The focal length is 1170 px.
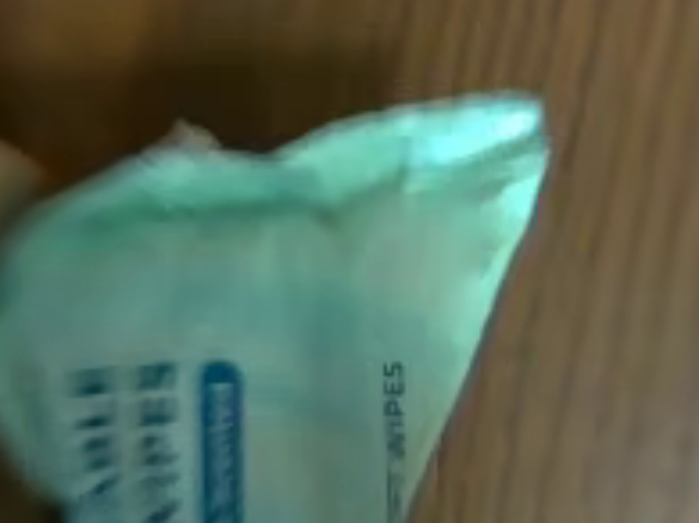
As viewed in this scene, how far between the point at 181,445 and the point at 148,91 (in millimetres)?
51

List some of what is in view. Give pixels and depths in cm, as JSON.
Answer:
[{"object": "mint packet", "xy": [249, 428], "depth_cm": 13.2}]

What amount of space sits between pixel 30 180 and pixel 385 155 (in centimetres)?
4.7

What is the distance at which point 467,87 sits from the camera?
0.153 meters

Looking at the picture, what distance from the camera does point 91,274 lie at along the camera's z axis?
0.133 metres

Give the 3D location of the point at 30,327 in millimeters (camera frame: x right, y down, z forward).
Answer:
(-37, 8, 132)

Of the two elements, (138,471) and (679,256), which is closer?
(138,471)

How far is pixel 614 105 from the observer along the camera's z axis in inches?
5.99

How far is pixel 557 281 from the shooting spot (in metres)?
0.152

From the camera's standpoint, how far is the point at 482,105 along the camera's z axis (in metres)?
0.148

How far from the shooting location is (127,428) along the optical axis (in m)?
0.129

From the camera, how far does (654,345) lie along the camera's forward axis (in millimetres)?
151

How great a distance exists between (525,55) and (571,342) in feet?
0.118

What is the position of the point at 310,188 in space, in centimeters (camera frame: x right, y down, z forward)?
(-0.5, -0.9, 14.1)

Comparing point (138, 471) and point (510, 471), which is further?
point (510, 471)

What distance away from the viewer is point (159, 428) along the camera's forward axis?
129mm

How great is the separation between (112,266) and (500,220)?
4.7 centimetres
